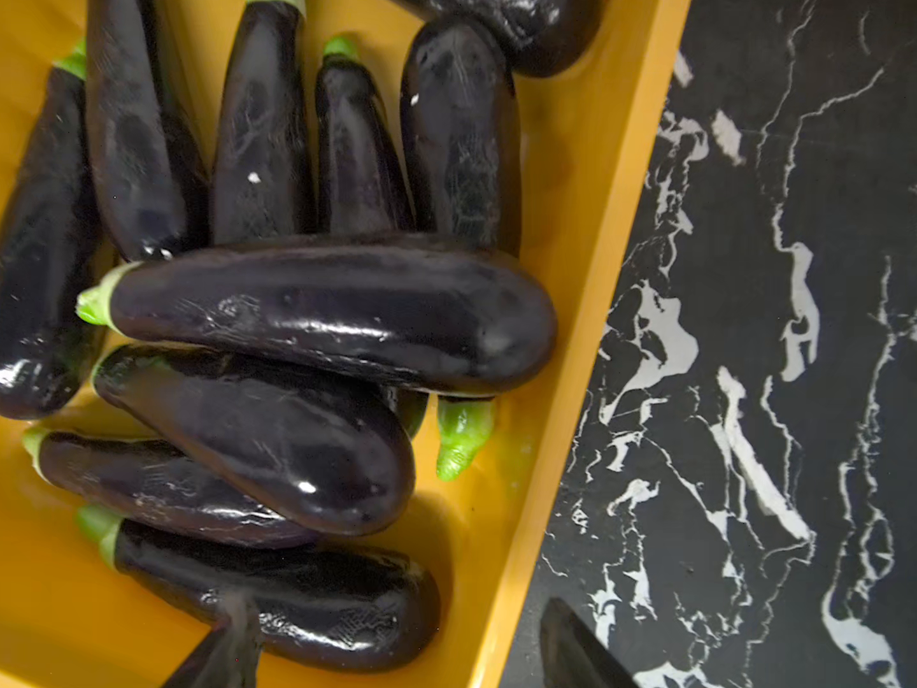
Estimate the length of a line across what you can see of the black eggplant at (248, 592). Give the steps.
Actual size ≈ 13.2 cm
Edges: (126, 573), (438, 622)
Apparent size = sqrt((438 - 126)^2 + (622 - 573)^2) = 316 px
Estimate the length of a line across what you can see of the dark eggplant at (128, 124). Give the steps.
Actual size ≈ 3.7 cm
Edges: (89, 133), (182, 112)
Apparent size = sqrt((182 - 89)^2 + (133 - 112)^2) = 95 px
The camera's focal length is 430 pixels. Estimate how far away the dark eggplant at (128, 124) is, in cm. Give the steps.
Distance = focal length * actual size / apparent size = 430 * 3.7 / 95 = 16.7 cm
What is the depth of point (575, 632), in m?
0.079
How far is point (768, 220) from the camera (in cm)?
17.5
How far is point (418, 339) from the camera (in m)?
0.116
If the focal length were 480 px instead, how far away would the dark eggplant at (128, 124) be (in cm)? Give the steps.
Distance = focal length * actual size / apparent size = 480 * 3.7 / 95 = 18.7 cm
